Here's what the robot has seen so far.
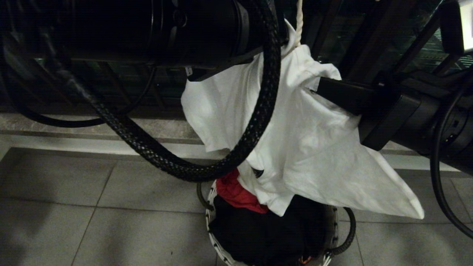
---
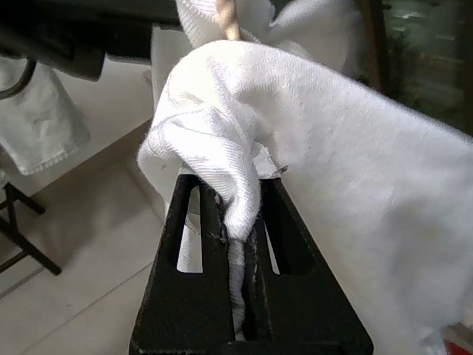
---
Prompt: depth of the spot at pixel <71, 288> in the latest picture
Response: 1.15 m

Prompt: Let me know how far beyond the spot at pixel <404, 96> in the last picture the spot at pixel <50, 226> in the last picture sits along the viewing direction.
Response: 0.85 m

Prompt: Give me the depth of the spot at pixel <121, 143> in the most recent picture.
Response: 1.59 m

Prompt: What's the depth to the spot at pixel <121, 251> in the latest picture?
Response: 1.17 m

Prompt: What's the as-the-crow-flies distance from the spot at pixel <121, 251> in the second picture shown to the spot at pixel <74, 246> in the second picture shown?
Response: 0.21 m

